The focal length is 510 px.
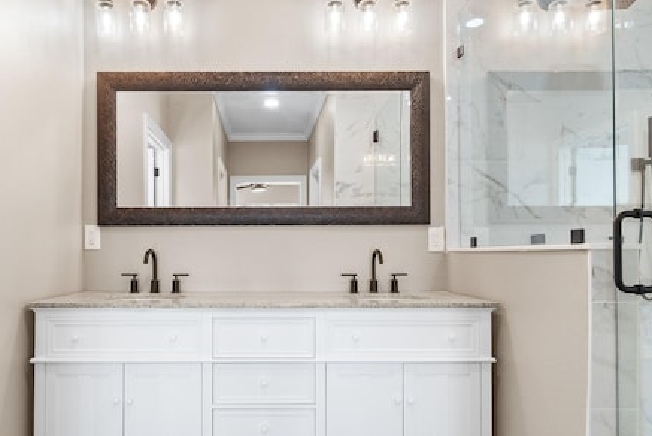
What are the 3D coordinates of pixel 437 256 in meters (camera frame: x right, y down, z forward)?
(0.55, 0.19, 2.64)

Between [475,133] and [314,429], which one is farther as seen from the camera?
[475,133]

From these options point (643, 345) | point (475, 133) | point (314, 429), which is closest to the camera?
point (643, 345)

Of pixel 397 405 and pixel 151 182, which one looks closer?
pixel 397 405

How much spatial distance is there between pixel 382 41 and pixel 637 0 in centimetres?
123

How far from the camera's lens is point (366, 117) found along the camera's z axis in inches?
104

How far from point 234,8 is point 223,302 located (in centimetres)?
151

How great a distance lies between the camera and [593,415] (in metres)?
1.56

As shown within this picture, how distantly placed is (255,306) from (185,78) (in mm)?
1249

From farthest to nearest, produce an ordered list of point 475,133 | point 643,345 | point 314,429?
point 475,133
point 314,429
point 643,345

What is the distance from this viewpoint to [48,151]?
2.08m

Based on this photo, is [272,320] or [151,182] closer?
[272,320]

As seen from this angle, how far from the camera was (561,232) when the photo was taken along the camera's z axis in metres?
1.74

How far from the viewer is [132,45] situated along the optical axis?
2525 mm

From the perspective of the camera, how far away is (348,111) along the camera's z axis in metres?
2.62

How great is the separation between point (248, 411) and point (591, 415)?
115cm

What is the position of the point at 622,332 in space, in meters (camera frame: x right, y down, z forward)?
(0.83, 0.33, 1.54)

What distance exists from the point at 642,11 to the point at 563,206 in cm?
59

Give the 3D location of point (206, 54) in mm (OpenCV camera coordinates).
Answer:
(-601, -812, 2566)

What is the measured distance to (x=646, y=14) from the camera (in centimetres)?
164

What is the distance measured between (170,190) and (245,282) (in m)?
0.59

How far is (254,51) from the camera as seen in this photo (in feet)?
8.50

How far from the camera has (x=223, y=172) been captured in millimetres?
2521
